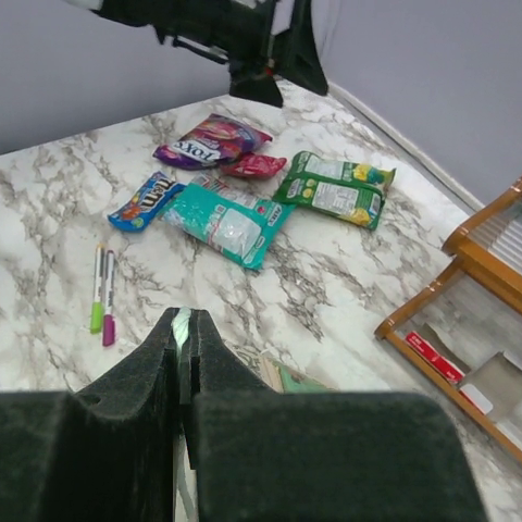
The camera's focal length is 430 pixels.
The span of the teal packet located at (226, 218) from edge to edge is 14.3 centimetres.
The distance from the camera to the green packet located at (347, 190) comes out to 64.0 centimetres.
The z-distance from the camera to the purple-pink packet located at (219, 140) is 70.8 centimetres.
